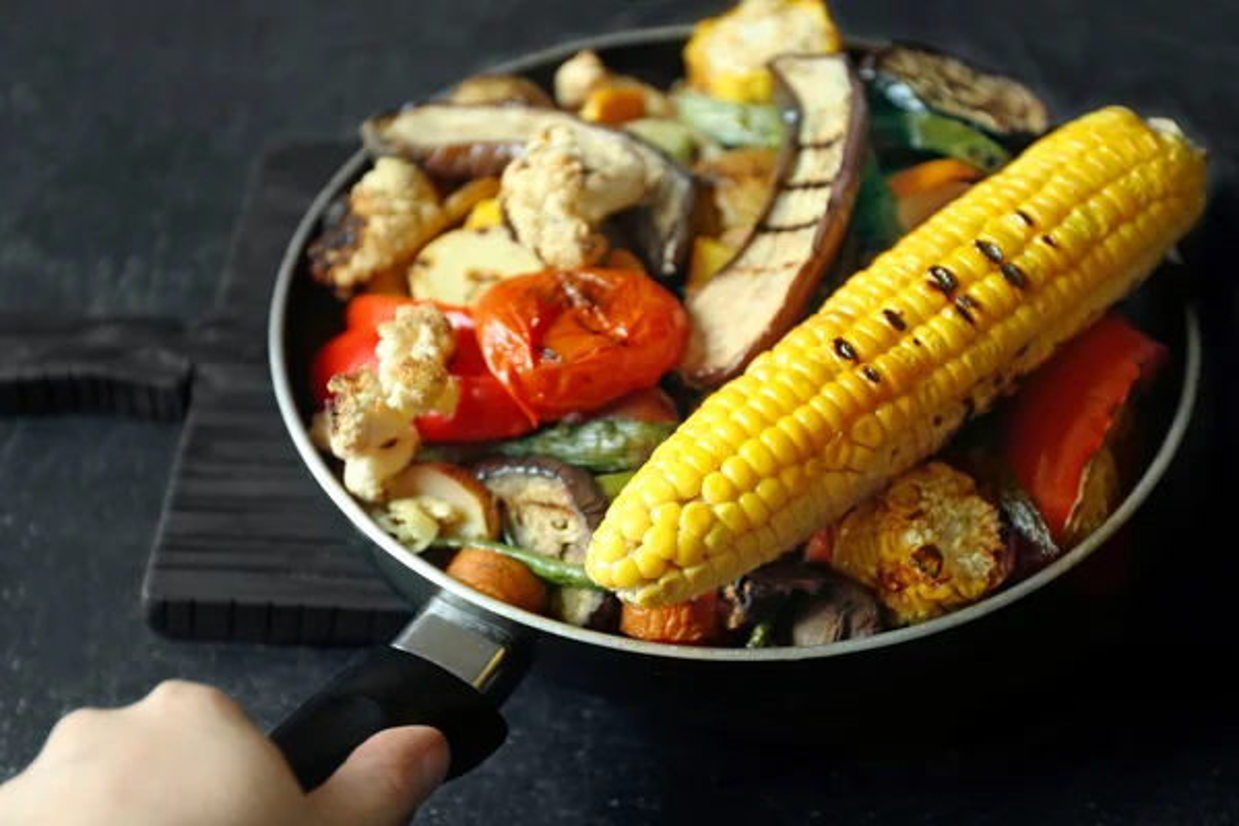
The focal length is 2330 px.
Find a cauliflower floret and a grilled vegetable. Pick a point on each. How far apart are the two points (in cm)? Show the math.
Cauliflower floret: at (391, 399), depth ≈ 64.3 cm
Grilled vegetable: at (903, 356), depth ≈ 63.1 cm
Gap in the image plane ≈ 14.0 cm
Depth gap = 64.3 - 63.1 = 1.2 cm
Distance = √(gap in the image plane² + depth gap²) = √(14.0² + 1.2²) = 14.1 cm
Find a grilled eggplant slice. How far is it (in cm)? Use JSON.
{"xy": [785, 221], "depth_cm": 68.6}
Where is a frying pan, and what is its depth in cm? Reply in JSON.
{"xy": [649, 672], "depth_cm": 62.5}
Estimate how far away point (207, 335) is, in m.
0.794
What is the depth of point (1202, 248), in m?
0.813
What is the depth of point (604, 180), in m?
0.692
